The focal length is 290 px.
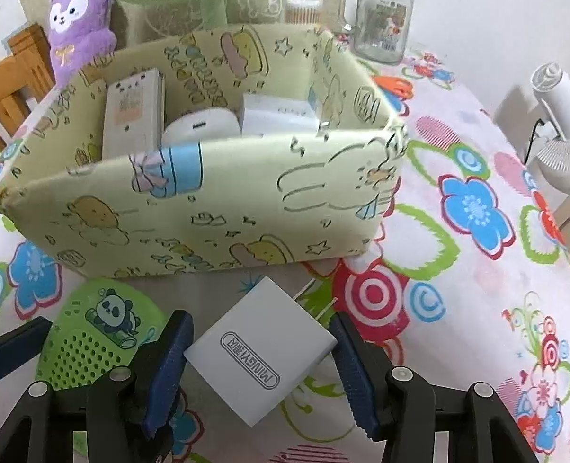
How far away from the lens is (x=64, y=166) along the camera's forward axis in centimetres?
14.6

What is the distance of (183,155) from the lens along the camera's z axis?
0.315 feet

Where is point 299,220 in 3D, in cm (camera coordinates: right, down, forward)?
(0.7, -0.5, 13.6)

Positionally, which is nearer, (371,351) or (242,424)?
(371,351)

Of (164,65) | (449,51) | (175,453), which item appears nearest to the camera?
(175,453)

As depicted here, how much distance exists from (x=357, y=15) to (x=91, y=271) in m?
0.429

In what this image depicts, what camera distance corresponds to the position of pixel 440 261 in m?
0.185

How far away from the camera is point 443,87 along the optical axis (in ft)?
1.082

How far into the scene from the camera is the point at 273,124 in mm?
201

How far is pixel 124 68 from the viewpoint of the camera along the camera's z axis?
18.2cm

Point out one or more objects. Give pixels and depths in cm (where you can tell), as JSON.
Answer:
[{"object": "metal prongs", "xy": [326, 308]}, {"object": "green speaker", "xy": [93, 334], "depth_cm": 11.0}, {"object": "box", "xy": [192, 221], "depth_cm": 12.6}, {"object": "charger", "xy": [262, 357], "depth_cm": 9.7}]

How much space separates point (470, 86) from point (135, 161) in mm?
715

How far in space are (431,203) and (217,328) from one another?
0.190 meters

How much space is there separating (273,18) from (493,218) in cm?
45.8

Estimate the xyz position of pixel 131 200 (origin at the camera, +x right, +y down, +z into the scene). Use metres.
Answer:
(-0.061, -0.013, 0.105)

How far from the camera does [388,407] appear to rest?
66mm

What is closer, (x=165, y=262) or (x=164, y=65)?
(x=165, y=262)

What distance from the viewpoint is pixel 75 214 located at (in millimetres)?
104
